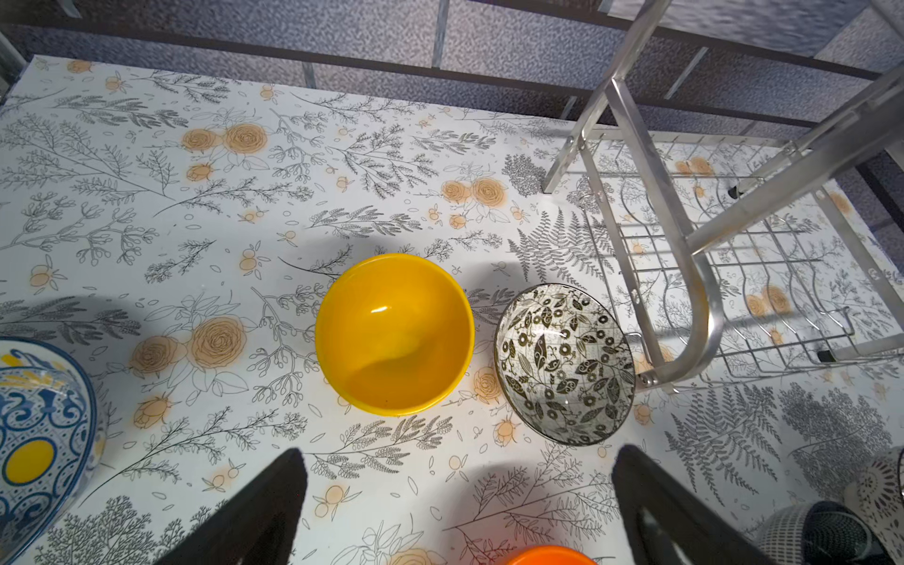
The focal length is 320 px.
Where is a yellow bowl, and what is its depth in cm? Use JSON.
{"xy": [393, 333], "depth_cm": 26.8}
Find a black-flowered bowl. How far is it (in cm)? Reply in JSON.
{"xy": [563, 364], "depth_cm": 29.4}
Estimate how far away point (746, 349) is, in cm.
36.4
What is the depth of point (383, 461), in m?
0.243
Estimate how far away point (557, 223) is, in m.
0.379
